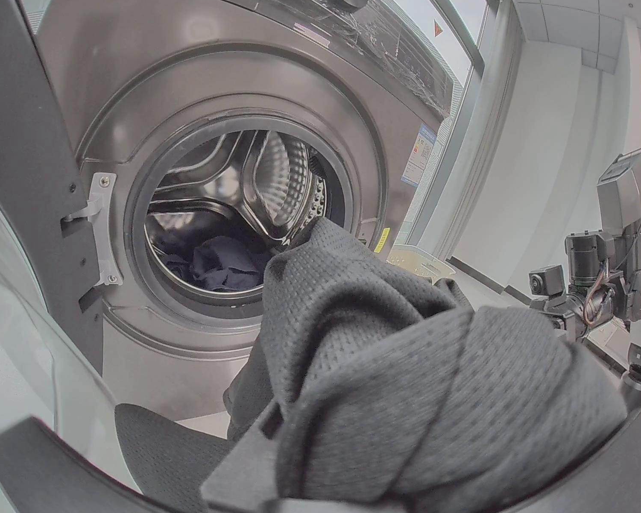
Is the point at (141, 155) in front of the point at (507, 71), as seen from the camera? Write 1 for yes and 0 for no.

1

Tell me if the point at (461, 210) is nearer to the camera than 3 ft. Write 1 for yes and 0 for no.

0

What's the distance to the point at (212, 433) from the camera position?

around 1.3 ft

